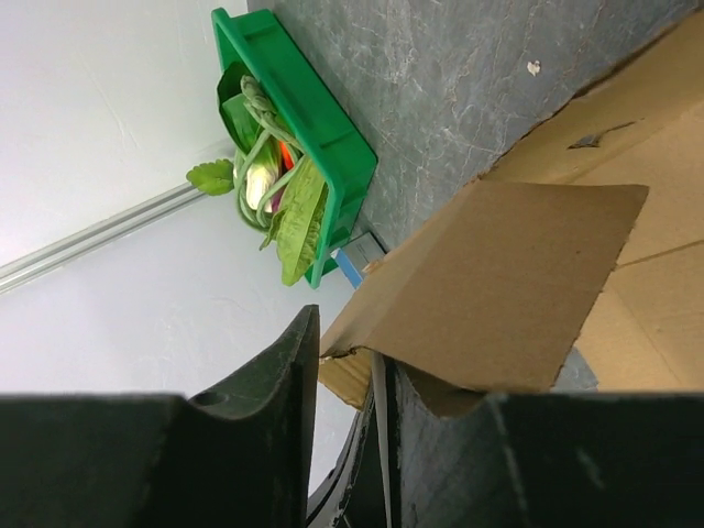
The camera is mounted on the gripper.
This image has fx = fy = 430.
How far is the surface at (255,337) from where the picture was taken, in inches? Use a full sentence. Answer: The distance from the camera to the surface at (255,337) is 29.9 inches.
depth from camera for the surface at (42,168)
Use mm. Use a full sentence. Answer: The surface at (42,168) appears at a camera distance of 599 millimeters.
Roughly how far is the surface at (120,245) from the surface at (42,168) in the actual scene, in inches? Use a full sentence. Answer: From the surface at (120,245) to the surface at (42,168) it is 8.1 inches.
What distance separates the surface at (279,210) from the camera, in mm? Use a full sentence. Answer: The z-distance from the camera to the surface at (279,210) is 527 millimeters.
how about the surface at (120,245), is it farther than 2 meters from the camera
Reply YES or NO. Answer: NO
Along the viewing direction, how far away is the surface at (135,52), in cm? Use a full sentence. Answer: The z-distance from the camera to the surface at (135,52) is 52.9 centimeters.
